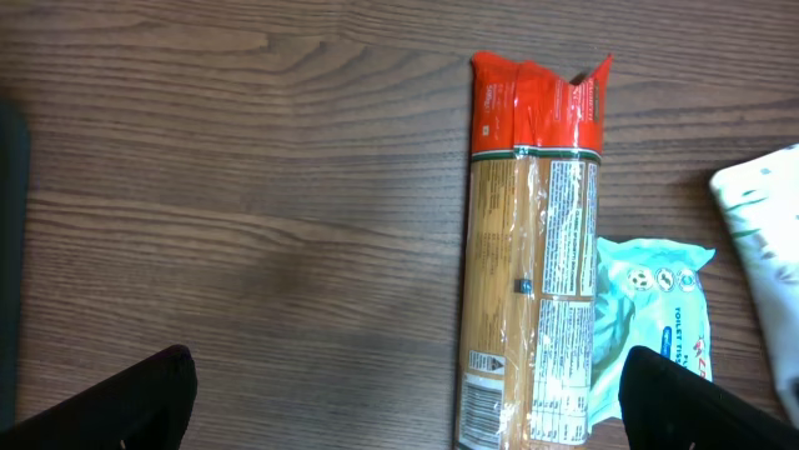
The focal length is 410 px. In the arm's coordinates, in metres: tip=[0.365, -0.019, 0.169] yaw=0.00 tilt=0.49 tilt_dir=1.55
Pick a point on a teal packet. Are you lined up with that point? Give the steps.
Teal packet: at (651, 308)
Where the gripper would land: (397, 284)
Offset right in the image ≈ 0.152 m
Offset up in the image ≈ -0.010 m
Image right, in the arm's axes = (cos(yaw), sin(yaw)) = (cos(0.00), sin(0.00)) = (1.000, 0.000)
Image up, in the arm's axes = (-sin(yaw), cos(yaw)) = (0.000, 1.000)
Move = offset right × image right + offset up × image up = 0.152 × (1.000, 0.000) + (-0.010) × (0.000, 1.000) = (0.152, -0.010) m
Target = tip + move = (0.365, -0.019) + (0.152, -0.010) = (0.517, -0.029) m
Distance to move = √(0.152² + (-0.010)²) = 0.152 m
Lined up (within 0.02 m)? 0.152 ≥ 0.02, so no
